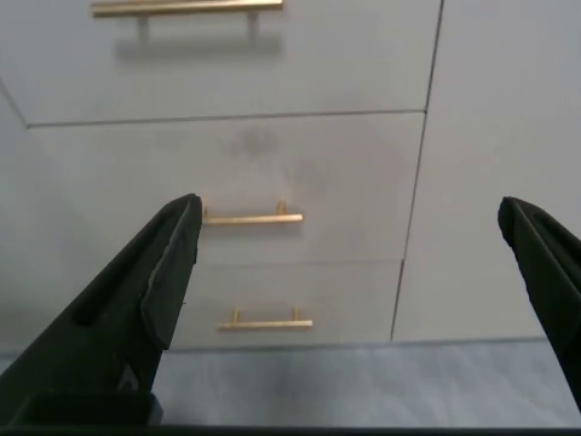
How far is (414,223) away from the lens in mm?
514

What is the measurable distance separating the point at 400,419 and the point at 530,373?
0.907ft

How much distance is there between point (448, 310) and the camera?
66.9 centimetres

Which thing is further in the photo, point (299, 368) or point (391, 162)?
point (299, 368)

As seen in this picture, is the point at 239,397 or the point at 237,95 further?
the point at 239,397

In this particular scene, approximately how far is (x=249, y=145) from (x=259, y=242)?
159mm

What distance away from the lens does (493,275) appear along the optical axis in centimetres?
59.4

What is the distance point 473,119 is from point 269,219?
0.26m

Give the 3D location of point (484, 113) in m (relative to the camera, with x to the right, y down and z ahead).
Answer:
(0.202, -0.109, 0.395)

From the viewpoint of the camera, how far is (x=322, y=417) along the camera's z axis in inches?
29.06

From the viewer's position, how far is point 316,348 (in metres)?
0.83

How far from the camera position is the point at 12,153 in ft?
1.50

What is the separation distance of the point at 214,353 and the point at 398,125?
64.4 centimetres

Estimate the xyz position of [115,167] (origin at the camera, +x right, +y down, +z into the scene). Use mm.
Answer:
(-194, -57, 462)

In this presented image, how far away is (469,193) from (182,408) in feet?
2.18

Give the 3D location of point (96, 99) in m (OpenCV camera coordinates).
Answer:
(-0.188, -0.115, 0.402)

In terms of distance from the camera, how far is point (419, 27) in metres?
0.34

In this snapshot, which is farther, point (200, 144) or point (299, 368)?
point (299, 368)

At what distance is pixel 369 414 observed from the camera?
0.73 meters

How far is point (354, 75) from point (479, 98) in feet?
0.43

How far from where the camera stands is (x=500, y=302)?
2.128 feet
